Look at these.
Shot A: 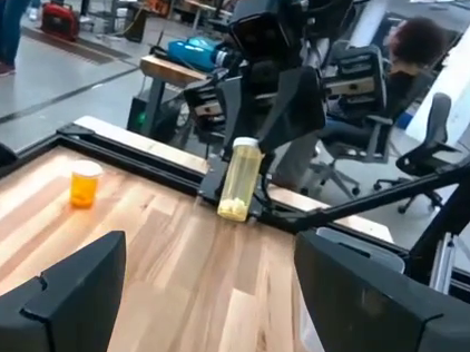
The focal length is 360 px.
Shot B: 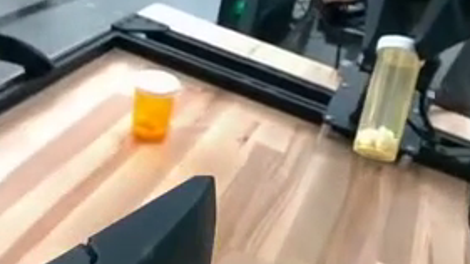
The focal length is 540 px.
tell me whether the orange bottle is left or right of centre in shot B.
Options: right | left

left

